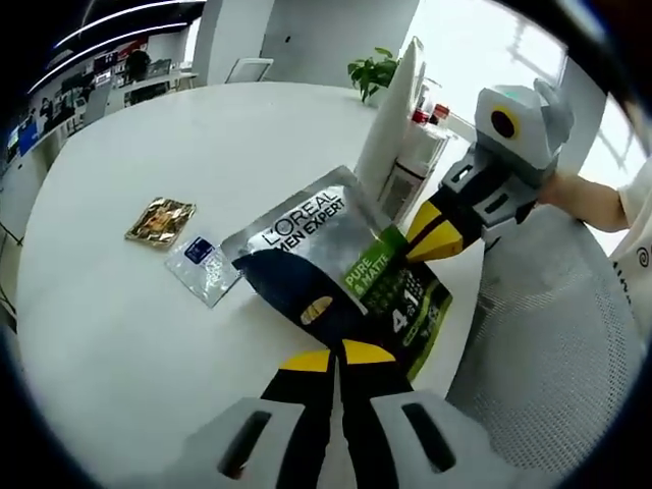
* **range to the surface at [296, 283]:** 12.1 cm
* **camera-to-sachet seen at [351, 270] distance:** 14.0 cm
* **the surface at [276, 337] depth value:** 13.0 cm
